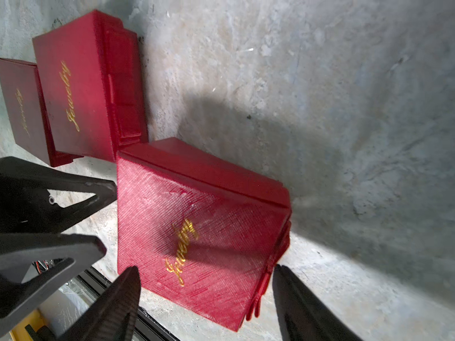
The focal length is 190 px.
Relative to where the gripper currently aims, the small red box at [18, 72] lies 170 mm to the left and 83 mm up.
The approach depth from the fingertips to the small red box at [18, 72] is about 129 mm.
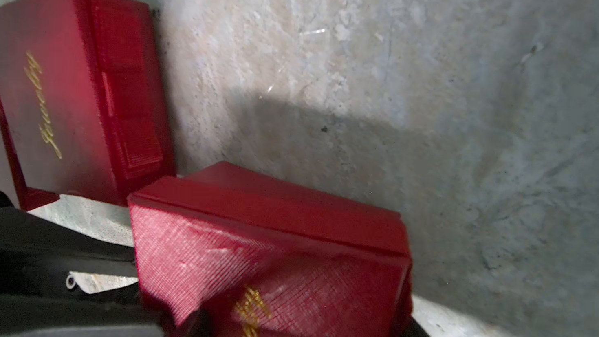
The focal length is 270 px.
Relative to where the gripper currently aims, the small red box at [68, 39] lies 90 mm to the left and 82 mm up.
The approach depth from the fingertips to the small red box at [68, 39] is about 55 mm.
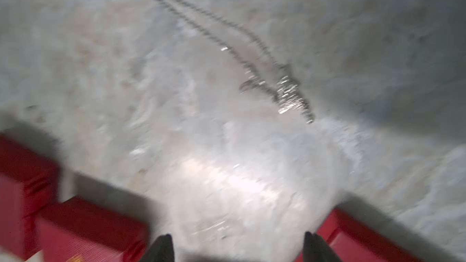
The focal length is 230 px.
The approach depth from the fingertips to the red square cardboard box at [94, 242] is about 51 mm.
